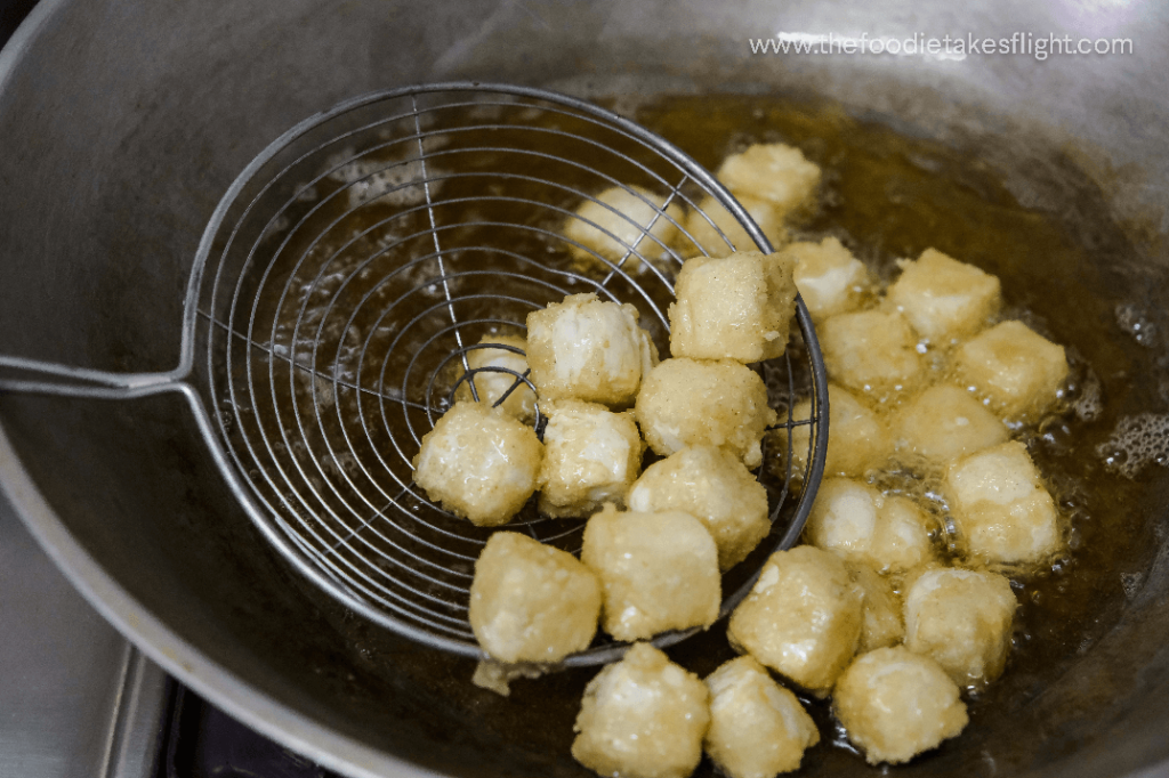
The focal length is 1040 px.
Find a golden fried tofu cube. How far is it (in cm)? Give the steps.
Position in the image: (800, 618)
Endpoints: (795, 682), (808, 545)
Size in the image = √((808 - 795)² + (682 - 545)²) = 138 px
Actual size ≈ 2.8 cm
Depth = focal length × actual size / size in the image = 1040 × 2.8 / 138 = 21.1 cm
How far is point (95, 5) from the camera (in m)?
0.23
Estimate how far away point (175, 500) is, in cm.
21.7
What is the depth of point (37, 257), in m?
0.21
